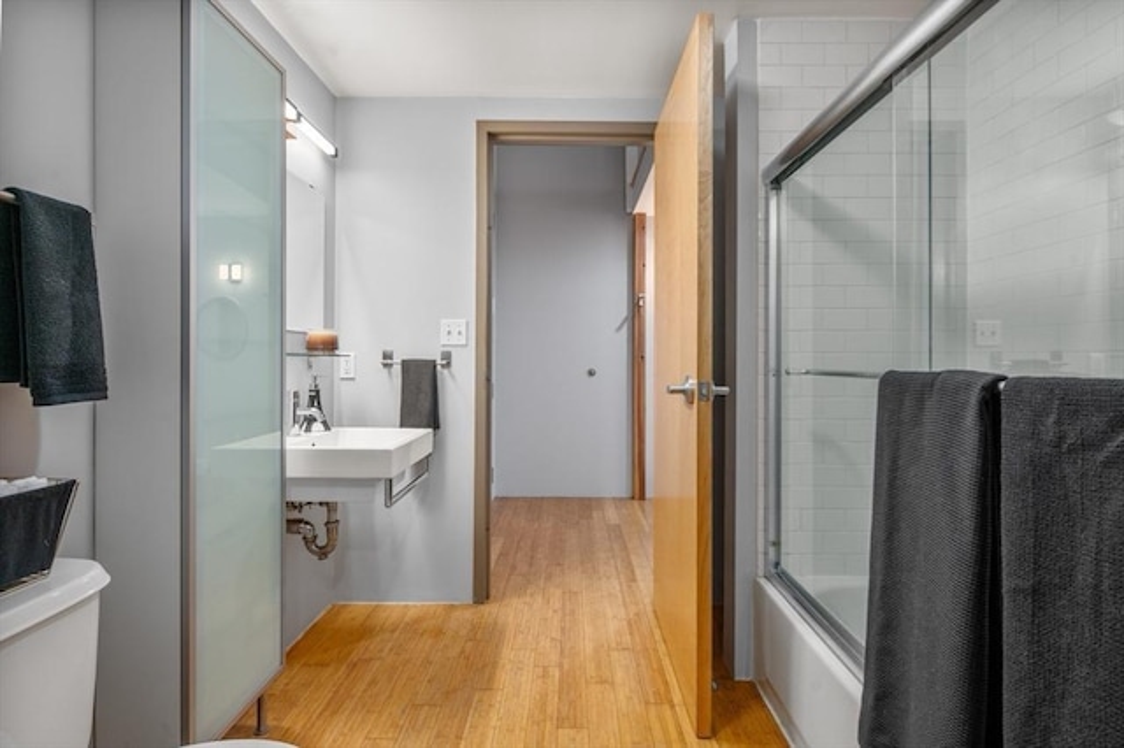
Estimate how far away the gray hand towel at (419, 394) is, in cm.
269.9
